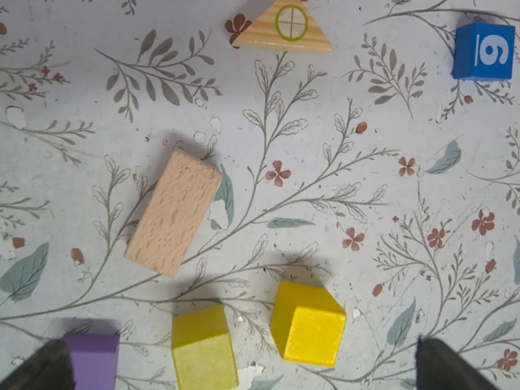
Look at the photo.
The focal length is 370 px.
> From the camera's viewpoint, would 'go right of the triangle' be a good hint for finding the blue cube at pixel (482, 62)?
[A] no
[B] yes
[B] yes
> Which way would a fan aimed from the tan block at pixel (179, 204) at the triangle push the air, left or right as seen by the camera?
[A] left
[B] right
[B] right
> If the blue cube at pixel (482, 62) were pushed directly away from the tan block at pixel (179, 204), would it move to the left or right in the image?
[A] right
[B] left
[A] right
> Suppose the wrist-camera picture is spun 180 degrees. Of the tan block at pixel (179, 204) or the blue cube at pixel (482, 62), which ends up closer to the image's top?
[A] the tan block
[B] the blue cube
[A] the tan block
